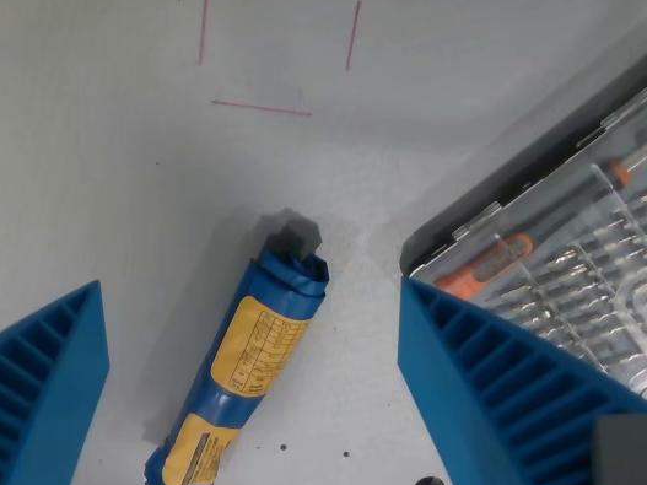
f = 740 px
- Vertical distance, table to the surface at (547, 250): 0.6 in.
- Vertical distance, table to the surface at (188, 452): 1.2 in.
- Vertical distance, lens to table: 13.2 in.
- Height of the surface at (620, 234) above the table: 0.7 in.
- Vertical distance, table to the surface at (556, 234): 0.6 in.
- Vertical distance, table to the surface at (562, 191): 0.6 in.
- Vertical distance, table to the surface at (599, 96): 0.0 in.
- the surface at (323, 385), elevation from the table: 0.0 in.
